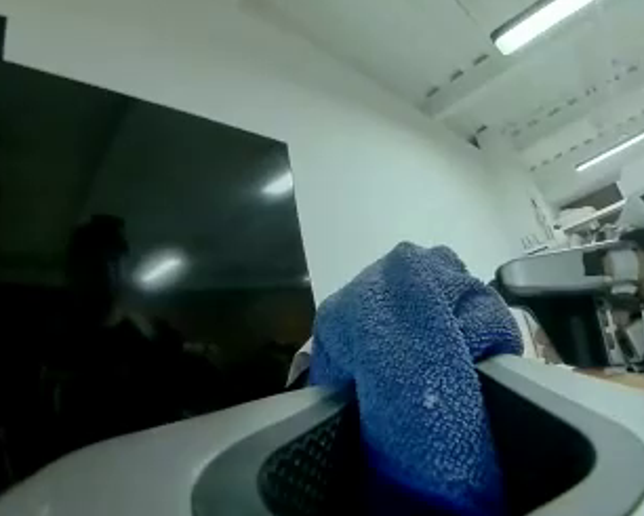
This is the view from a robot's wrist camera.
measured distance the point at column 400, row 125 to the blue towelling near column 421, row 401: 203.6 centimeters
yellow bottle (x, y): no yellow bottle in this image
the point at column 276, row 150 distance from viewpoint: 59.6 centimeters
